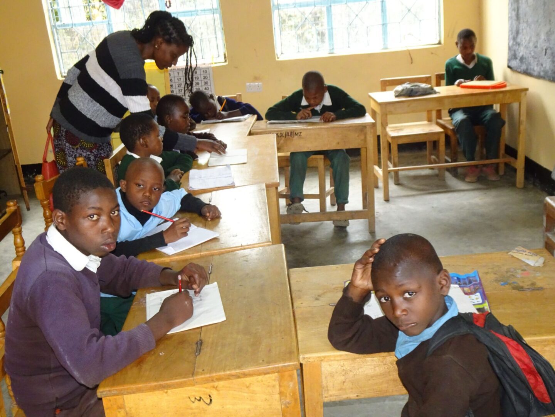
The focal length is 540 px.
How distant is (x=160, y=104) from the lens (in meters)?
3.48

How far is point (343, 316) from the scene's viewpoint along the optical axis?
1320mm

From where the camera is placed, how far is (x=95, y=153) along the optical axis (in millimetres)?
2785

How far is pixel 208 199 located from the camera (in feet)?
7.82

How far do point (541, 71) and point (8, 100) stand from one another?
517 cm

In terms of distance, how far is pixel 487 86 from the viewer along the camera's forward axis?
4.46 meters

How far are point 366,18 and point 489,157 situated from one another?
1977 millimetres

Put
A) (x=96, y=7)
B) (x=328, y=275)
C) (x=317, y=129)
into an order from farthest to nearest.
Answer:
(x=96, y=7) → (x=317, y=129) → (x=328, y=275)

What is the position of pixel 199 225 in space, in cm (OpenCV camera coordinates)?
(-30, 7, 210)

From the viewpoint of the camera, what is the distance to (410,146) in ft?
19.6

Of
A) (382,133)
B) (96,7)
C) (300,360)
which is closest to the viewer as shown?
(300,360)

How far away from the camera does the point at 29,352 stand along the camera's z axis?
52.1 inches

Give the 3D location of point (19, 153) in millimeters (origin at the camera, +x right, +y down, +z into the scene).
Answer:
(-2805, -602, 5895)

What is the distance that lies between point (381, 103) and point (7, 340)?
353 centimetres

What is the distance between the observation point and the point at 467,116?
484 cm

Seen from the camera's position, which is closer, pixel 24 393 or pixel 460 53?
pixel 24 393

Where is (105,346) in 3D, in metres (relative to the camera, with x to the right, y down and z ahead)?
(-0.39, 0.31, 1.21)

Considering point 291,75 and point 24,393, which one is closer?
point 24,393

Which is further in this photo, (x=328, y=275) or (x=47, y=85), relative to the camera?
(x=47, y=85)

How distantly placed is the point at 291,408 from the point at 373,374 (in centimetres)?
24

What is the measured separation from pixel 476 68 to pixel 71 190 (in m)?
4.53

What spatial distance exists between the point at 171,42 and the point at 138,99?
327 mm

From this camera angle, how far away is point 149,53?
2.71m
